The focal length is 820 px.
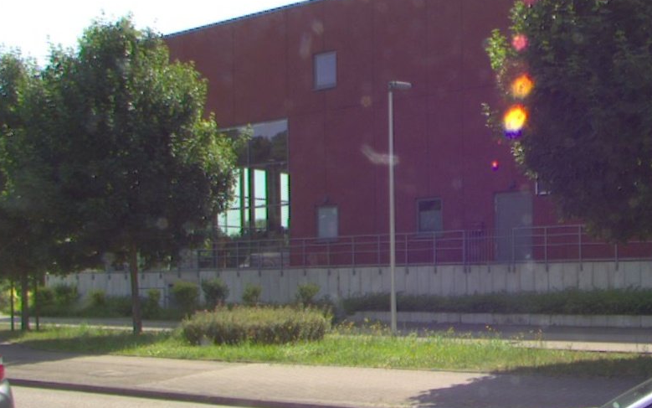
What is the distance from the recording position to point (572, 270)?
24312mm

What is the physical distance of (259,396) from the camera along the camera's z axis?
40.0 feet

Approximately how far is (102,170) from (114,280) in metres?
18.2

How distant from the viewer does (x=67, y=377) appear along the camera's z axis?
15.5m

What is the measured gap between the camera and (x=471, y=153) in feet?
94.8

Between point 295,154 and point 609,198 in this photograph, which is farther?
point 295,154

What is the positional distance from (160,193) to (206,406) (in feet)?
34.5

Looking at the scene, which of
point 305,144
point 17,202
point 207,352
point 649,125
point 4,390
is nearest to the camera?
point 4,390

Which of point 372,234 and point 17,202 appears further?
point 372,234

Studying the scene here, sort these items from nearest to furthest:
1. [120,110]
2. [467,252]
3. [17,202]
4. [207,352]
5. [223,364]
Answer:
[223,364] < [207,352] < [120,110] < [17,202] < [467,252]

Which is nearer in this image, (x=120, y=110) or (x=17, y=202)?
(x=120, y=110)

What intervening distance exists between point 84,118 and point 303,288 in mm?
9108

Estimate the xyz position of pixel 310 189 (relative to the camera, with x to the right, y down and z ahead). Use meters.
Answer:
(-0.50, -0.52, 33.78)

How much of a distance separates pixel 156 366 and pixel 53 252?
7.53 meters

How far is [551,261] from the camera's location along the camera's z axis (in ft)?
81.2

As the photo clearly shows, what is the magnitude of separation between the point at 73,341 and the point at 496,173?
47.5ft

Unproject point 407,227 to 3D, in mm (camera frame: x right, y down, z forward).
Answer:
(3049, 816, 30548)

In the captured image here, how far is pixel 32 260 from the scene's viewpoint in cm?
2821

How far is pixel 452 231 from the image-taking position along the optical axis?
29179 mm

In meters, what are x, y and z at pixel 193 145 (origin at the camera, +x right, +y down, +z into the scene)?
(-3.37, -1.44, 22.80)

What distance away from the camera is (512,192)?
91.2 ft

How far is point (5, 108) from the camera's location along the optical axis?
87.1 feet

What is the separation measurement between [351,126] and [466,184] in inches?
226
